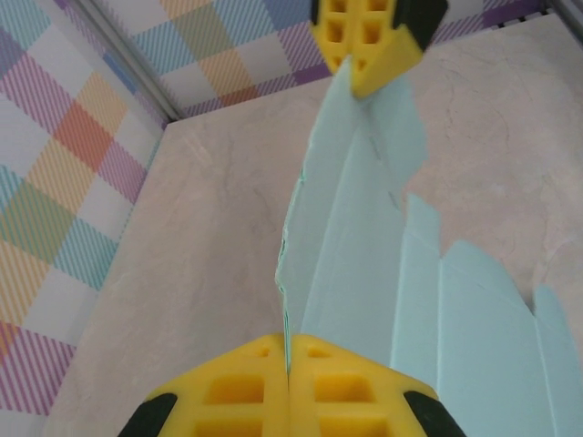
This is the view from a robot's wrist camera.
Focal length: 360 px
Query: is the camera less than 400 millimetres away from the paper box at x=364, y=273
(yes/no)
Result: yes
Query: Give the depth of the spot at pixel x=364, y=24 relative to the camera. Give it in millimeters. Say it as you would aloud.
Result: one hundred sixty-six millimetres
